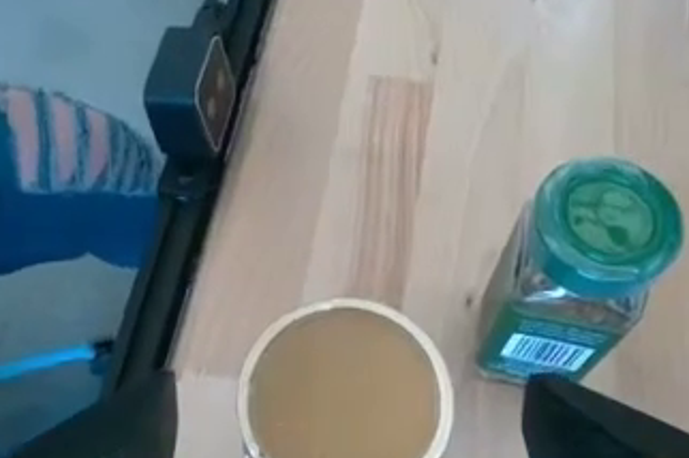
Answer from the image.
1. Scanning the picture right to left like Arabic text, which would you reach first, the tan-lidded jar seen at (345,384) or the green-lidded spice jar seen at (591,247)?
the green-lidded spice jar
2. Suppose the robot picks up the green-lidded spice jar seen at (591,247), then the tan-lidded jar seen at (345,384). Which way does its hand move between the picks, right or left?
left
